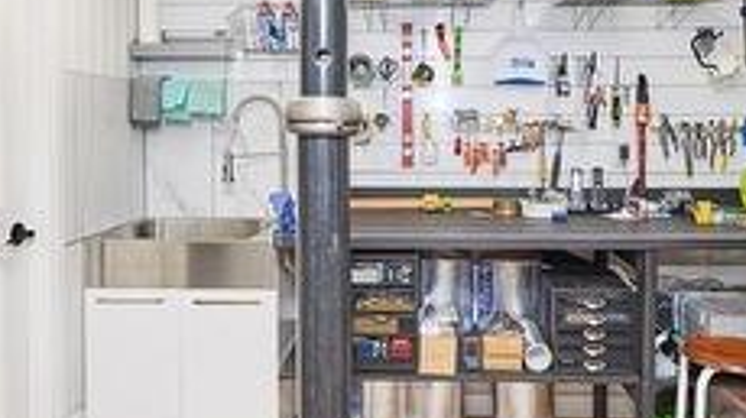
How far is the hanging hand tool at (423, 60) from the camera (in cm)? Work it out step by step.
Opposite edges: (427, 38), (415, 87)
Physical size across the view ≈ 26.0 cm
Apparent size = sqrt((427 - 415)^2 + (87 - 38)^2) = 50 px
Focal length ≈ 780 px
Depth = focal length * physical size / apparent size = 780 * 26.0 / 50 = 405.6 cm
